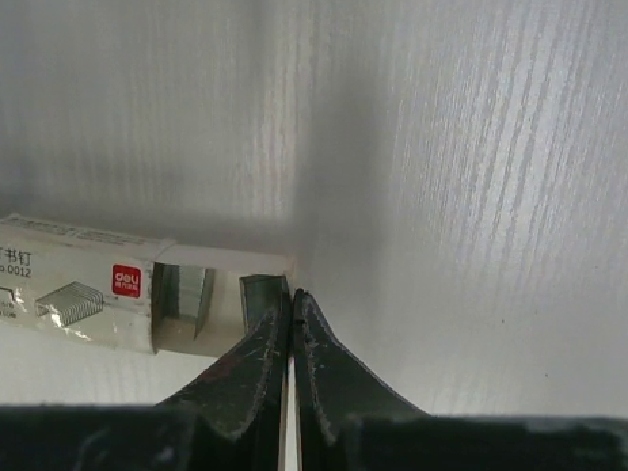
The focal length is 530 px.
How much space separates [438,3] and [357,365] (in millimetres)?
87

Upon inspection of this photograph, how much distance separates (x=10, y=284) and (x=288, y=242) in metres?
0.080

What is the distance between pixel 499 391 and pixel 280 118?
0.347 ft

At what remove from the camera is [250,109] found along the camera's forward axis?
14.1 centimetres

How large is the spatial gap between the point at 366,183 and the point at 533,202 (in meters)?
0.044

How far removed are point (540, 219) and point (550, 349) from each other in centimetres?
4.1

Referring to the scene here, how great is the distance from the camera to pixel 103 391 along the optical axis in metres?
0.185

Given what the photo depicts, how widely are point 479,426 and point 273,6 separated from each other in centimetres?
12.0

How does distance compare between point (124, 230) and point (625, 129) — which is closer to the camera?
point (625, 129)

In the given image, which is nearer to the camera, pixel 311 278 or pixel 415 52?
pixel 415 52

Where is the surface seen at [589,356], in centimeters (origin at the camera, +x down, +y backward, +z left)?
(3.5, -15.6, -8.1)

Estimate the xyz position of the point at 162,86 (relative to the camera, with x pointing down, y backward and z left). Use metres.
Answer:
(-0.040, -0.141, 0.041)

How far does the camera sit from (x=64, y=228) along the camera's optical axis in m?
0.154

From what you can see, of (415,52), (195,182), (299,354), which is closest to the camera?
(299,354)

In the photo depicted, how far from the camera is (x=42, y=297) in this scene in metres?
0.149

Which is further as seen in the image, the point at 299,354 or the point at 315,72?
the point at 315,72

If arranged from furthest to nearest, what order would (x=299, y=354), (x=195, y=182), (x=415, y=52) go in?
(x=195, y=182) > (x=415, y=52) > (x=299, y=354)

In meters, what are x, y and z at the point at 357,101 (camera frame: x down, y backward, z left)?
(-0.034, -0.136, -0.011)

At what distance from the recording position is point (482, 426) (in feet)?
0.110

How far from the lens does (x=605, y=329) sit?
5.98 inches

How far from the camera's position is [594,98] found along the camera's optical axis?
129 millimetres

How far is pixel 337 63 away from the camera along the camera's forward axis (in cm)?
13.3

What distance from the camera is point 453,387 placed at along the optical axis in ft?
0.544
